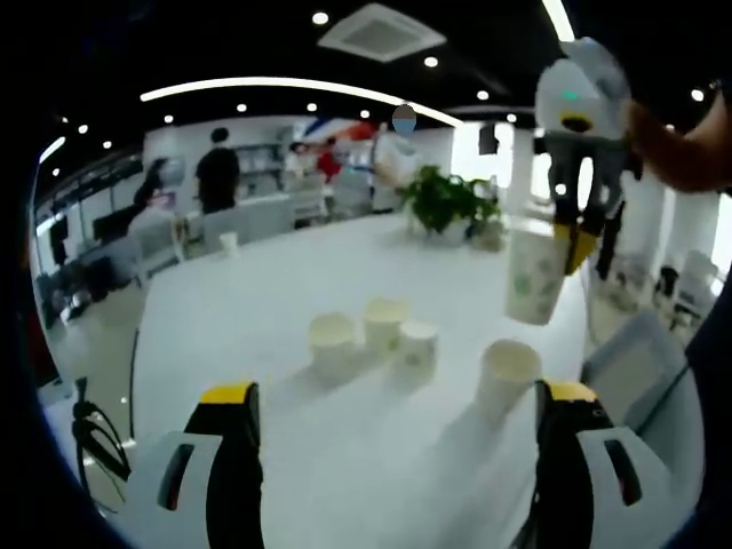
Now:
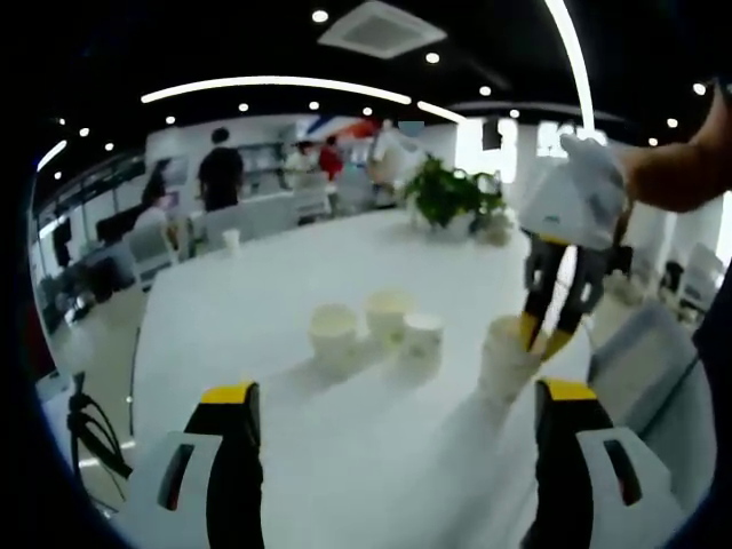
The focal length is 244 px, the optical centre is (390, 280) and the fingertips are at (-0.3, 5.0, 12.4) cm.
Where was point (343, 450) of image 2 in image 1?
[343, 453]
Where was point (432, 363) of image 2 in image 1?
[428, 370]
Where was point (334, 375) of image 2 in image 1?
[332, 381]
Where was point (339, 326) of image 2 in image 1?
[337, 333]
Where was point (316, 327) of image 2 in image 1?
[314, 335]
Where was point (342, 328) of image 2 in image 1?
[340, 336]
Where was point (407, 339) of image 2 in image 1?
[403, 347]
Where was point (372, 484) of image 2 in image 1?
[372, 486]
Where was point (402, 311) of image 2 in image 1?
[398, 319]
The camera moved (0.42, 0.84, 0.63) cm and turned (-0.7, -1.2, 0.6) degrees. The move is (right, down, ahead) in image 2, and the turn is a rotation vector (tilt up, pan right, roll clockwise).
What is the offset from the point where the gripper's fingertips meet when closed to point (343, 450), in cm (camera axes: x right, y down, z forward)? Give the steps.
Match in image 1: (343, 453)
Lens distortion: too large to triangulate
Estimated depth ≈ 21.6 cm
Right of the camera ≈ -5.1 cm
Down from the camera ≈ 18.4 cm
From the fingertips = (right, down, depth) − fingertips = (-5.1, 18.4, 21.6) − (-0.3, 5.0, 12.4) = (-4.8, 13.4, 9.2) cm
Would the fingertips close on that exact spot? no
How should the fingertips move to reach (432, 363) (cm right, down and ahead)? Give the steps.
Match in image 1: (428, 370)
Lens distortion: small
Without the rotation = (428, 370) rotated by (0.7, 1.2, -0.6) degrees = (434, 367)
Parallax in y = 367 − 363 = 4 px, too small to triangulate
Estimated depth ≈ 30.8 cm
Right of the camera ≈ 5.7 cm
Down from the camera ≈ 10.9 cm
From the fingertips = (right, down, depth) − fingertips = (5.7, 10.9, 30.8) − (-0.3, 5.0, 12.4) = (6.0, 5.9, 18.4) cm
Would the fingertips close on that exact spot? no
